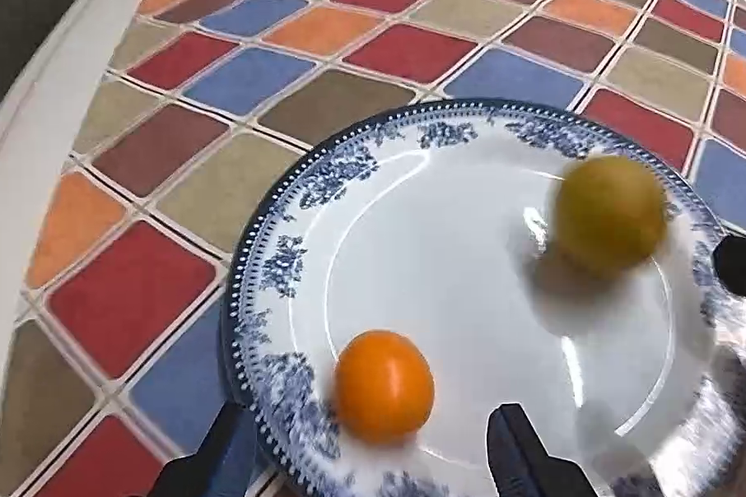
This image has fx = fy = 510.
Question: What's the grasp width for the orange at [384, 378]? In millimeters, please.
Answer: 31 millimeters.

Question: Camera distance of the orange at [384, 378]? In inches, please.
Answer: 5.9 inches.

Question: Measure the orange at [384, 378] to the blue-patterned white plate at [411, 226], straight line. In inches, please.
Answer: 3.3 inches.

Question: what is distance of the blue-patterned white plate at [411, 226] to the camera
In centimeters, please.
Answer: 21.4 centimeters.

